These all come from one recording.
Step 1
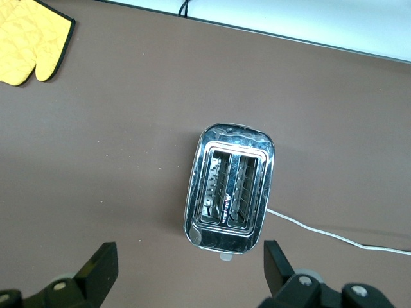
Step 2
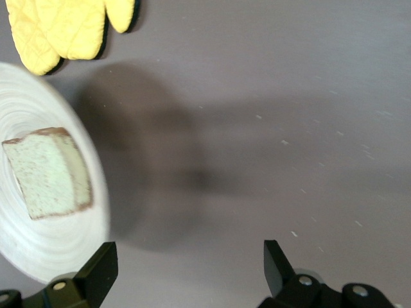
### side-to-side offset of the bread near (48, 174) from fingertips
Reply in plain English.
Approximately 189 mm to the left.

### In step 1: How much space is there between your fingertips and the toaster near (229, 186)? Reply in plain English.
The fingertips are 316 mm from the toaster near (229, 186).

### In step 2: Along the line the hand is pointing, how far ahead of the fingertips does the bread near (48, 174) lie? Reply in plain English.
It's 154 mm.

